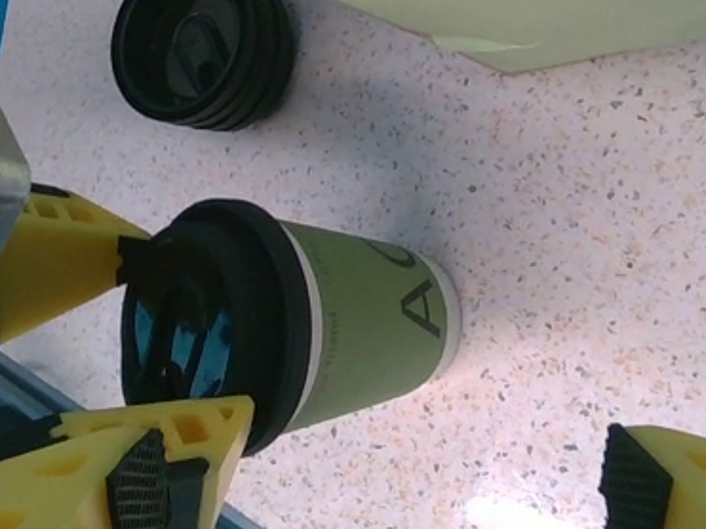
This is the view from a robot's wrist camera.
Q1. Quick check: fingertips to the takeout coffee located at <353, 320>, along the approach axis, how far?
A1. around 14.0 cm

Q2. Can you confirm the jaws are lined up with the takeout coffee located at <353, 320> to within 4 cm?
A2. no

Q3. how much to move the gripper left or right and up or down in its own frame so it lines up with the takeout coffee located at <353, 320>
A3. 0.9 cm left / 8.2 cm down

